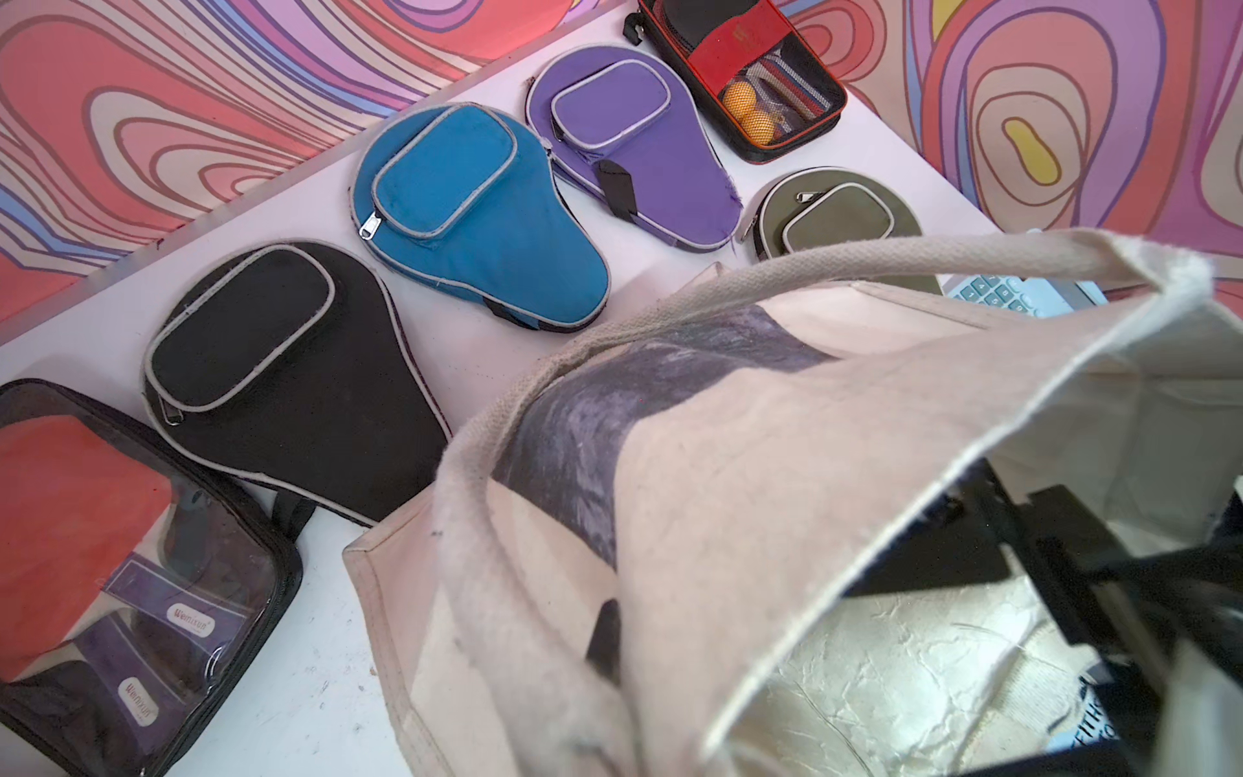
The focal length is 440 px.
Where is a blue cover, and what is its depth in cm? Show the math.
Position in the image: (463, 219)
Edges: (363, 154), (603, 258)
Apparent span = sqrt((603 - 363)^2 + (258 - 154)^2) = 262 px
Physical span ≈ 26.4 cm
Distance = focal length * physical span / apparent span = 440 * 26.4 / 262 = 44.3 cm
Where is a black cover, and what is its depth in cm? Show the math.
Position in the image: (330, 427)
Edges: (169, 317), (444, 422)
Apparent span = sqrt((444 - 169)^2 + (422 - 317)^2) = 294 px
Physical span ≈ 23.5 cm
Distance = focal length * physical span / apparent span = 440 * 23.5 / 294 = 35.2 cm
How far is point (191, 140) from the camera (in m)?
0.40
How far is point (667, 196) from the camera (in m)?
0.48
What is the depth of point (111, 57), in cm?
33.2
